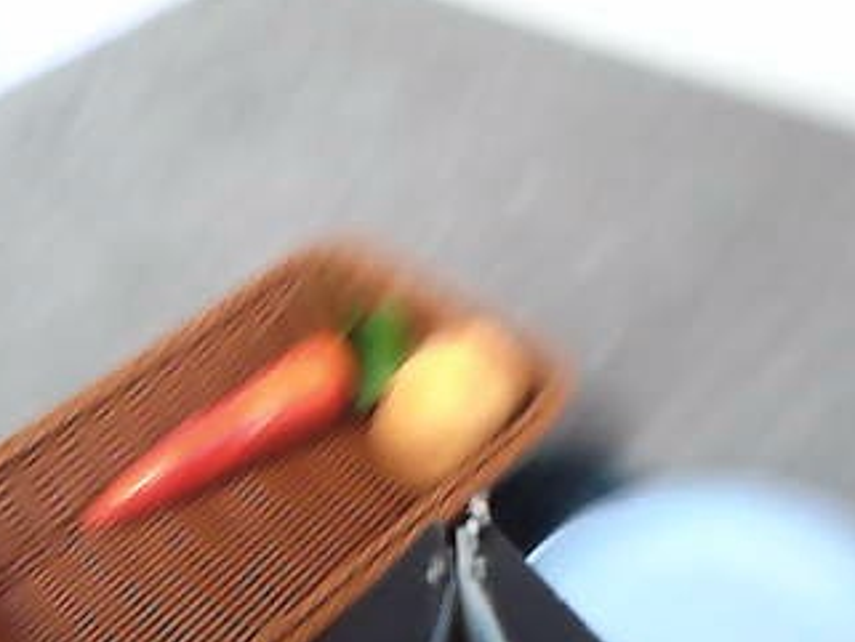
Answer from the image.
> To close the gap between the tan potato and the pepper located at (296, 395) by moving only the pepper located at (296, 395), which way should the arm slide it in the image, left or right?
[A] right
[B] left
A
> From the camera's view, which side of the pepper located at (296, 395) faces away from the tan potato, right or left, so a sideways reach there won't hit the tan potato?
[A] left
[B] right
A
